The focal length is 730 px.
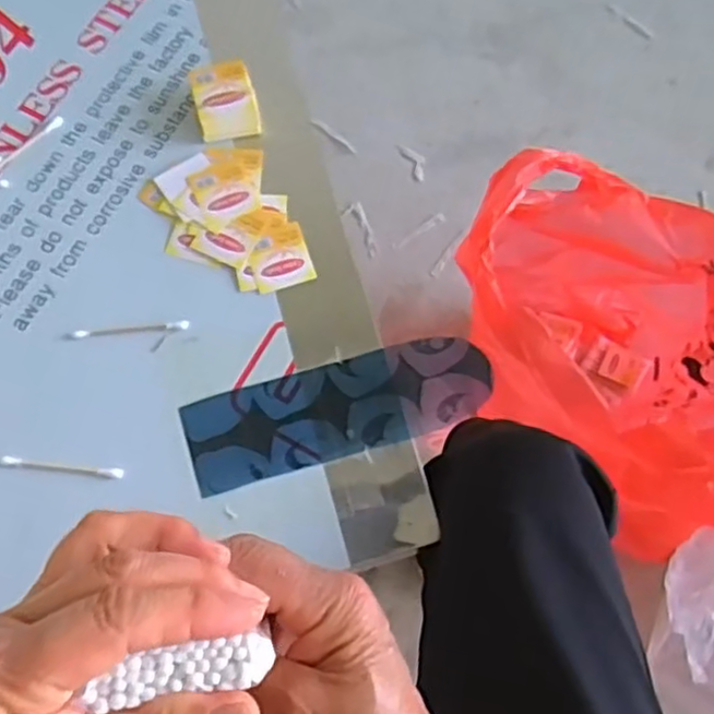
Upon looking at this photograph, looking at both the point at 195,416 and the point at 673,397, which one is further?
the point at 673,397

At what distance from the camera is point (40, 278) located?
19.05 inches

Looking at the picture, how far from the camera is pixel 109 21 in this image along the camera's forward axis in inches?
21.75

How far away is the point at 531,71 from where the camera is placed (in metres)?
1.092

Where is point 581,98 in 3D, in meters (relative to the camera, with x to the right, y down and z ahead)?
(0.334, -0.384, 1.092)

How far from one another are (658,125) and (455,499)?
879 mm

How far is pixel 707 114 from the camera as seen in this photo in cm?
110.0

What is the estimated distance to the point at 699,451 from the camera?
65.4 centimetres

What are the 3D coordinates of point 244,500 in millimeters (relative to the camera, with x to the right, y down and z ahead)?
(-68, 86, 439)

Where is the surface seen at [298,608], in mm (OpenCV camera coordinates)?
(-21, 91, 264)

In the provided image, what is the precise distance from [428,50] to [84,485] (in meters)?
0.895

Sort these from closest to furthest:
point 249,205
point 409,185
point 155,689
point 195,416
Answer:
1. point 155,689
2. point 195,416
3. point 249,205
4. point 409,185

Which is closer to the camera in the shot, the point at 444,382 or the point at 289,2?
the point at 444,382

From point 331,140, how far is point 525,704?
2.785 feet

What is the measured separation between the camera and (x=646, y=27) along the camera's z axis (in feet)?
3.790

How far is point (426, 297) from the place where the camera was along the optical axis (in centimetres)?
98.4

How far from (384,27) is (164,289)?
2.580ft

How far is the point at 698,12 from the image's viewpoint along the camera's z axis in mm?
1185

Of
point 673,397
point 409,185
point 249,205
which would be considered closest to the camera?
point 249,205

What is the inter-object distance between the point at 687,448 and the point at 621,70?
27.64 inches

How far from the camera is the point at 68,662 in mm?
208

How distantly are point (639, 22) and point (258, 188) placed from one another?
0.928 meters
